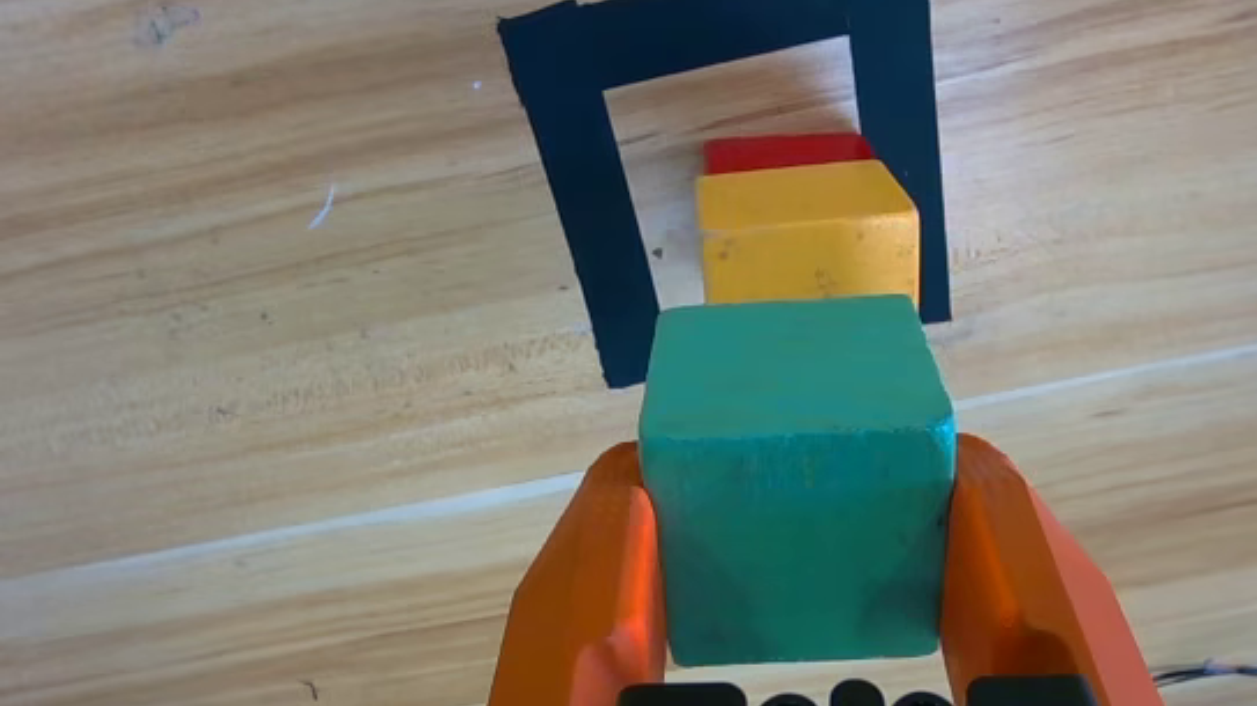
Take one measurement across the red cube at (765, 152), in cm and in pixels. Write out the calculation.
Actual span ≈ 4.1 cm
Opposite edges: (705, 157), (869, 146)
Apparent span = √((869 − 705)² + (157 − 146)²) = 164 px
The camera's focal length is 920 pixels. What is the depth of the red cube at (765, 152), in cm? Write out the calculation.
Distance from the camera = focal length × actual span / apparent span = 920 × 4.1 / 164 = 23.0 cm
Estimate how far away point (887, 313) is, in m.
0.147
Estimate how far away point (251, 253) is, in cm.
24.3
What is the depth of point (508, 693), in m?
0.099
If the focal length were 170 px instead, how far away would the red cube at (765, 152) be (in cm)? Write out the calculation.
Distance from the camera = focal length × actual span / apparent span = 170 × 4.1 / 164 = 4.2 cm
